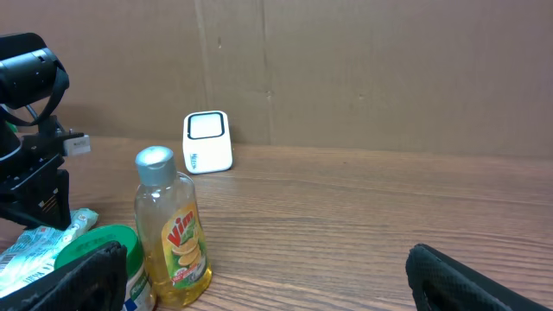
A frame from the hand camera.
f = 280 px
Prompt: What forward advance puts the fingertips level with the yellow bottle?
Response: Roughly 130 mm.

Prompt: Lateral offset, tool tip to the yellow bottle?
Response: Left: 95 mm.

